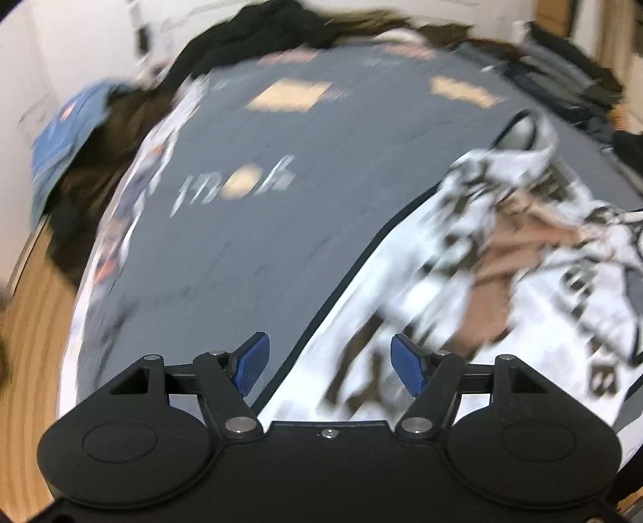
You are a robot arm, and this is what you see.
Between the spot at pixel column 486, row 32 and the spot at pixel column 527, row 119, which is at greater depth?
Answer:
the spot at pixel column 486, row 32
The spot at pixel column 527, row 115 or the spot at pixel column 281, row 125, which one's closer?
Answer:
the spot at pixel column 527, row 115
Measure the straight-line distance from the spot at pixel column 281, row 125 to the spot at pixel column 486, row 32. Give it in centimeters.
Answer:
approximately 190.8 cm
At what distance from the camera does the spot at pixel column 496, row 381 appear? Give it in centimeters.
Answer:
approximately 7.4 cm
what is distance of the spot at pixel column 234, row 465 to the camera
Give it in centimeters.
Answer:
approximately 4.6 cm
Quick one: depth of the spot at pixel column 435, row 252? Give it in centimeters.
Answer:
approximately 32.1 cm
